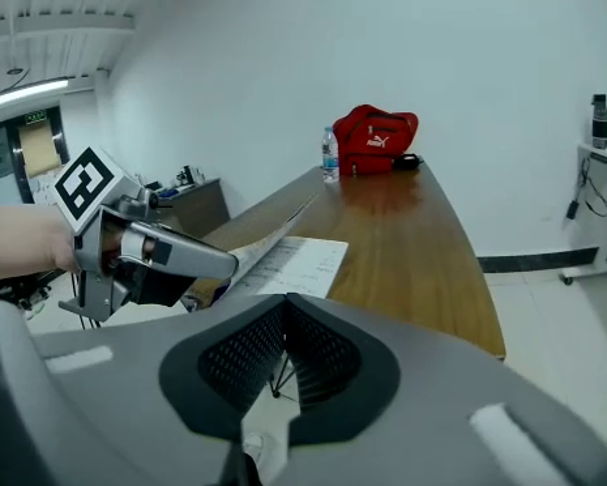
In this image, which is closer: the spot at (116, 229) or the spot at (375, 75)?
The spot at (116, 229) is closer.
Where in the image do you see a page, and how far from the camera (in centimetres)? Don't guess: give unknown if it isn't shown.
(294, 260), 34.1 cm
